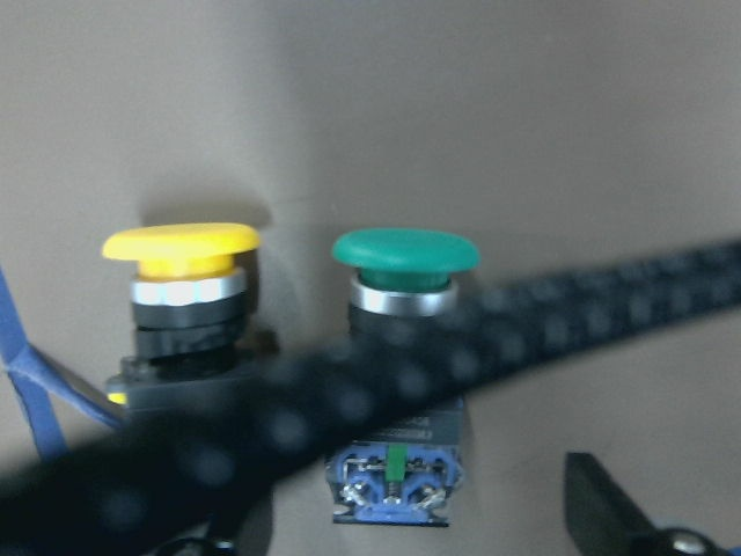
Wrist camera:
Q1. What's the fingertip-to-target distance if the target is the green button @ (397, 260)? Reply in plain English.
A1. From the end effector fingertips to the green button @ (397, 260) it is 2.6 in.

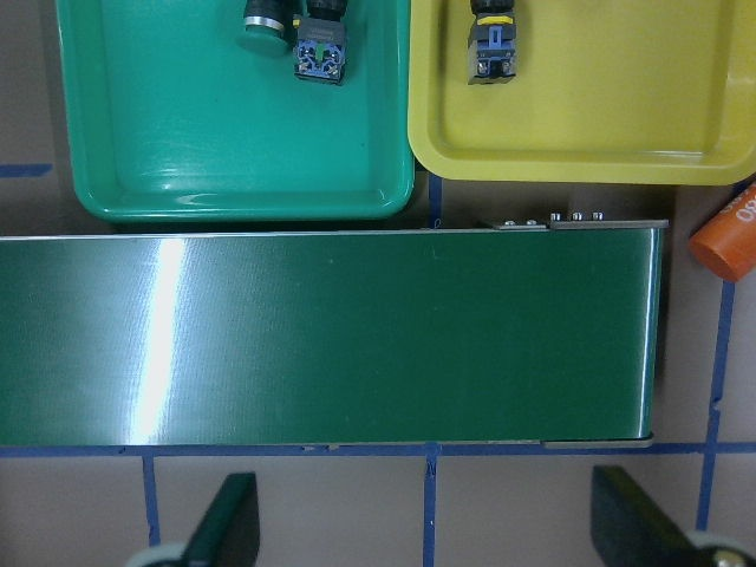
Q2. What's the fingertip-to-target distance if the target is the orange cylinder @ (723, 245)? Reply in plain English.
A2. From the end effector fingertips to the orange cylinder @ (723, 245) it is 13.6 in.

